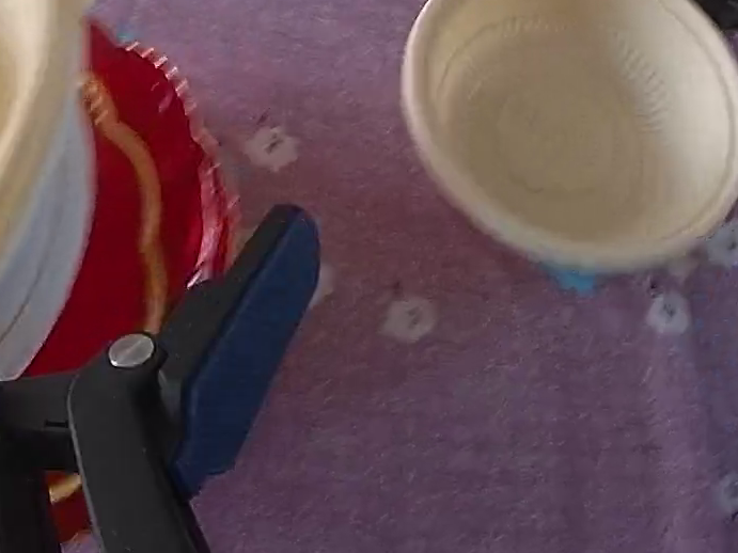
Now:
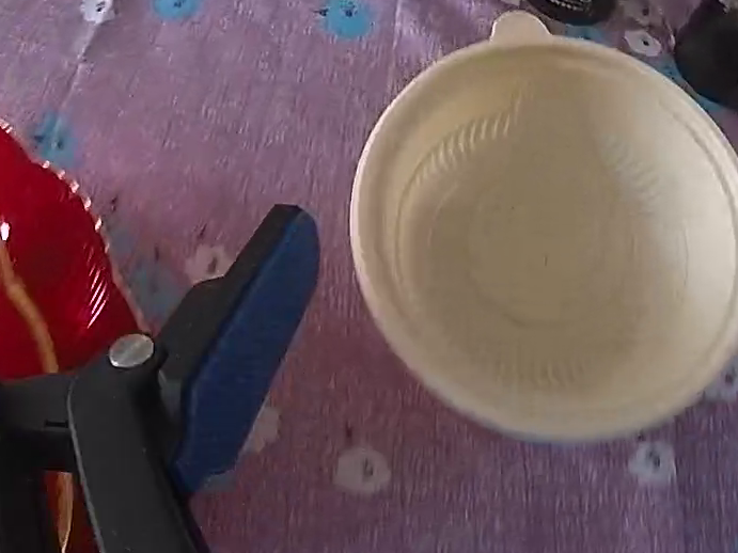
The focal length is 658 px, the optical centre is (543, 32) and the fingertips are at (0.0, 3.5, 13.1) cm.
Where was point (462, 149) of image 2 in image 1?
[490, 44]
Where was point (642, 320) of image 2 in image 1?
[652, 185]
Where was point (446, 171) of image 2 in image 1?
[478, 61]
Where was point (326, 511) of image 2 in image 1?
[376, 359]
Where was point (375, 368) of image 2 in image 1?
[418, 231]
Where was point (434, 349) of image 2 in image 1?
[477, 193]
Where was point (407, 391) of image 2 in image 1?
[447, 249]
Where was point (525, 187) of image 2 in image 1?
[544, 78]
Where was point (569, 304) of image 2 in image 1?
[587, 174]
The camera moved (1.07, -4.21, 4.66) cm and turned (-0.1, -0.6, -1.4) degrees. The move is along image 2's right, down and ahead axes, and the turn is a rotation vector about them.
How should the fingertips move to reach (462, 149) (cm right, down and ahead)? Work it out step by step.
Same point in image 1: (490, 44)
Lens distortion: small
Corrected for the turn = (490, 44) rotated by (0.1, 0.6, 1.4) degrees = (497, 42)
Parallax in y = 42 − 149 = -107 px
Pixels from centre = 42 − 32 = 10 px
Depth = (focal length × move down − pixels from centre × move ahead) / parallax = (658 × (-4.21) − 10 × 4.66) / (-107) = (-2770.18 − 46.6) / (-107) = -2816.78 / (-107) = 26.3 cm
Right of the camera = (x − centre x) × depth / focal length = (462 − 543) × 26.3 / 658 = -3.2 cm
Down from the camera = (y − centre y) × depth / focal length = (149 − 32) × 26.3 / 658 = 4.7 cm
From the fingertips = (right, down, depth) − fingertips = (-3.2, 4.7, 26.3) − (0.0, 3.5, 13.1) = (-3.2, 1.2, 13.2) cm
Between the fingers? no
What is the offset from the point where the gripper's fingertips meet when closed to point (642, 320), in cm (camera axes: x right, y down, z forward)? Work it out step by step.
Same point in image 1: (652, 185)
Lens distortion: too large to triangulate
Estimated depth ≈ 24.0 cm
Right of the camera ≈ 3.9 cm
Down from the camera ≈ 11.4 cm
From the fingertips = (right, down, depth) − fingertips = (3.9, 11.4, 24.0) − (0.0, 3.5, 13.1) = (3.9, 7.9, 10.9) cm
Between the fingers? no
